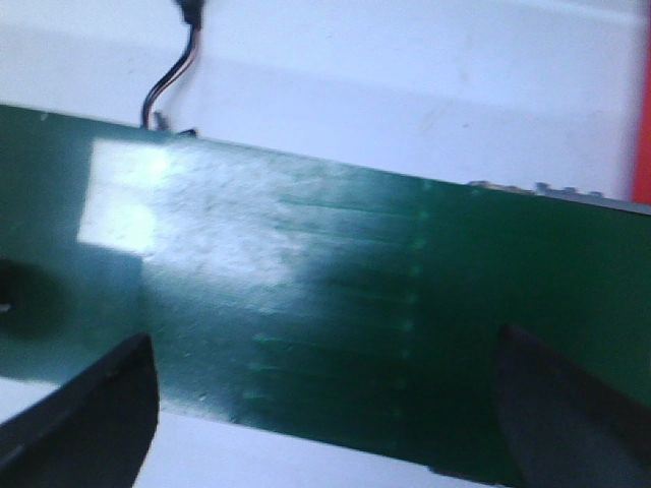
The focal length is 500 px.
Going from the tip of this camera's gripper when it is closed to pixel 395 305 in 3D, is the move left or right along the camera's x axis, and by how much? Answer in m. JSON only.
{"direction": "right", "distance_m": 0.034}

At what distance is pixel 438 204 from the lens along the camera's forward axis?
261 millimetres

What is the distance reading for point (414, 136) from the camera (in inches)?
13.20

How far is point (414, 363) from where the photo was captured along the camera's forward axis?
25.5cm

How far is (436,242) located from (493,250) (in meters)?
0.029

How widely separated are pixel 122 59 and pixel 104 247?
15.2cm

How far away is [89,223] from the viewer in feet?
0.866

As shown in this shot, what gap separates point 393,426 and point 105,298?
6.34 inches

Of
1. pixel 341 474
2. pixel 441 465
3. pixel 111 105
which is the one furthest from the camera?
pixel 111 105

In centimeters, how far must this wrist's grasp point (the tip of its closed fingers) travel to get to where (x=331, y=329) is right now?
14.2

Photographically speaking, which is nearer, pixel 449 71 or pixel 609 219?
pixel 609 219

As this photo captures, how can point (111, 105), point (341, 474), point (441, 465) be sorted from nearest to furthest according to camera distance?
point (441, 465) → point (341, 474) → point (111, 105)

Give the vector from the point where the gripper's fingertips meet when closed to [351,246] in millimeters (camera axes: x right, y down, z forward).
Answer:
(12, -24, 144)

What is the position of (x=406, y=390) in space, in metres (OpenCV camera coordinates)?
(0.042, 0.080, 0.254)

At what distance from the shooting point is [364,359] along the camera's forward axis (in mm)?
256

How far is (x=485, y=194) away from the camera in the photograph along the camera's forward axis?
0.856 feet

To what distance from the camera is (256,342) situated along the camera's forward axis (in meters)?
0.258

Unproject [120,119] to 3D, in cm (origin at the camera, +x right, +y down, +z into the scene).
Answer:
(-13.7, -7.6, 34.1)

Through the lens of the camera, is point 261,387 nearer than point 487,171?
Yes

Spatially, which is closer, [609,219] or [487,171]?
[609,219]

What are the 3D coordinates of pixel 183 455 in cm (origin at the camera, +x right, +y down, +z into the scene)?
(-8.9, 14.3, 32.4)

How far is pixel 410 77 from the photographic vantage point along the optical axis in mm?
339

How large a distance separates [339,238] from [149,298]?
0.103 metres

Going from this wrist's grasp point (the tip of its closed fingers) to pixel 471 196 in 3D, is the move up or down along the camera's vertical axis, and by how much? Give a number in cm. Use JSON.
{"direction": "up", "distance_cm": 5.0}

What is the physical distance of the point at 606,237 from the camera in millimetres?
258

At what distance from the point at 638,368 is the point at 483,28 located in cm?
22.9

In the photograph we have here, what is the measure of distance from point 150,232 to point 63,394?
0.601ft
